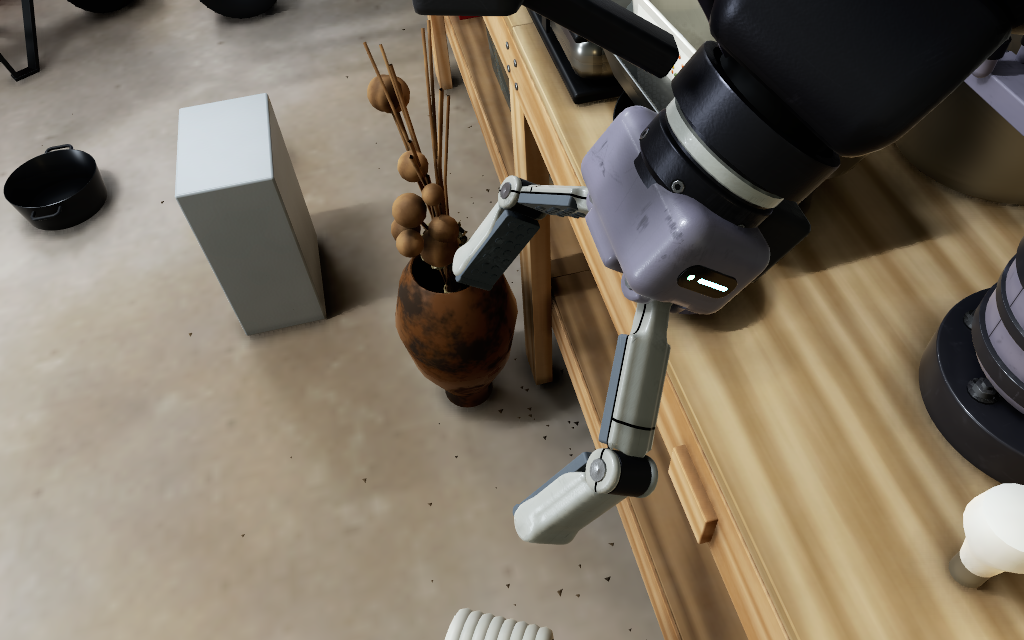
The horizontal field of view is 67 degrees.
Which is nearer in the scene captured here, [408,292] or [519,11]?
[519,11]

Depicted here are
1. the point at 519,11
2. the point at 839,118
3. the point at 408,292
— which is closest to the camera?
the point at 839,118

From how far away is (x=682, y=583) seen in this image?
1169mm

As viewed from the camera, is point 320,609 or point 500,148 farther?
point 500,148

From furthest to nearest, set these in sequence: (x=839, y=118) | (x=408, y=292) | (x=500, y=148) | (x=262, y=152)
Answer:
1. (x=500, y=148)
2. (x=262, y=152)
3. (x=408, y=292)
4. (x=839, y=118)

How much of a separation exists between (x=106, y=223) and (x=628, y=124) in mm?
2318

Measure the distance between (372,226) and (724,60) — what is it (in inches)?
78.76

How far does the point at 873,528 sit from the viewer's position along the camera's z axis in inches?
24.63

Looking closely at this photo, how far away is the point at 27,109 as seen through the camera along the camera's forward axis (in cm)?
256.8

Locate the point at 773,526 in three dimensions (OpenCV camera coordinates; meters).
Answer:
(0.213, 0.169, 0.631)

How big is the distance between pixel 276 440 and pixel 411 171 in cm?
80.3

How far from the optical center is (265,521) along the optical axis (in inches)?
62.70

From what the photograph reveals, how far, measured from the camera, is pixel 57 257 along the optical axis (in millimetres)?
2116

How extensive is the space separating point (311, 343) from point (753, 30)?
5.913ft

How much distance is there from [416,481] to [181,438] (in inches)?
21.73

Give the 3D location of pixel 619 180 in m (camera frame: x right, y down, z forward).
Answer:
(0.029, -0.038, 0.209)

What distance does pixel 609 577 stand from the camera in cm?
148.2

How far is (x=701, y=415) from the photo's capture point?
0.70 metres

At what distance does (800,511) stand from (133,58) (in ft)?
9.31

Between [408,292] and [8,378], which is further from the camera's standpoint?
[8,378]

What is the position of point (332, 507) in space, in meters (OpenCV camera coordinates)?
(-0.373, 0.389, 1.605)

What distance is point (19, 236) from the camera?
2.18 m

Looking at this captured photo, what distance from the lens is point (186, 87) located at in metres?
2.60
